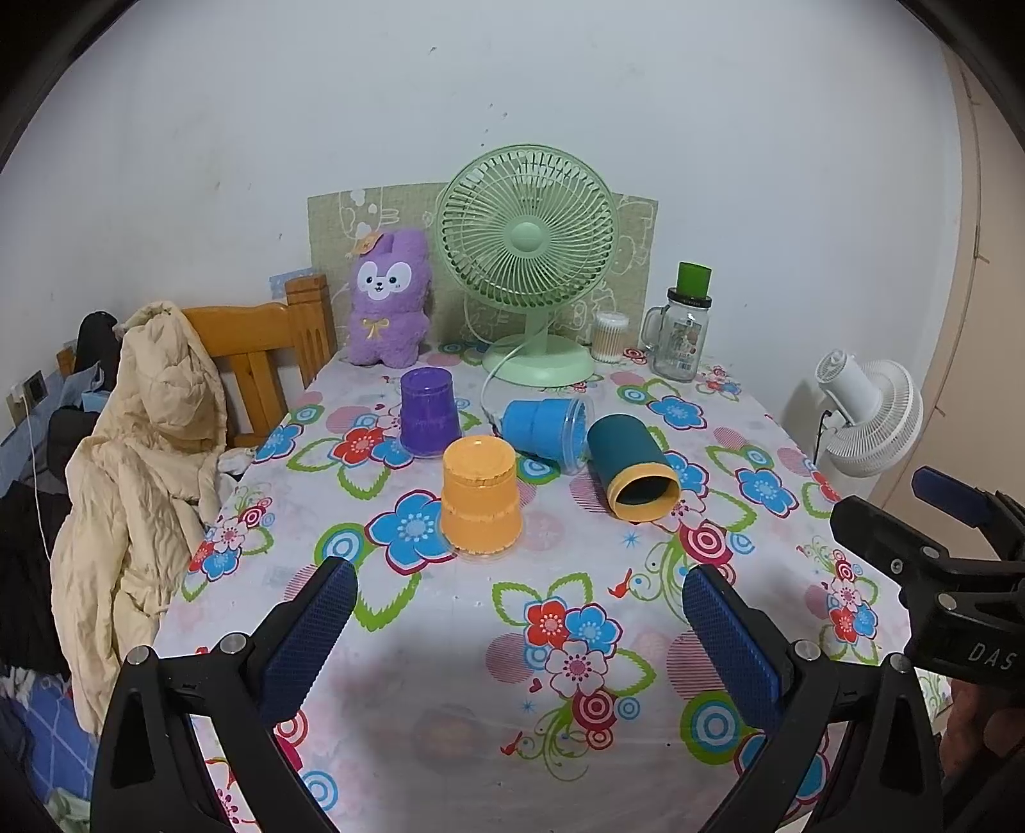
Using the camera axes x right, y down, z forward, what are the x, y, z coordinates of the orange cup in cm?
(-2.5, 5.4, 28.4)
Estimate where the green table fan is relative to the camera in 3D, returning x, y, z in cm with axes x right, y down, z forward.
(1.3, -24.8, 38.7)
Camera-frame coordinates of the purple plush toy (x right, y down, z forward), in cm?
(-19.2, -18.9, 55.5)
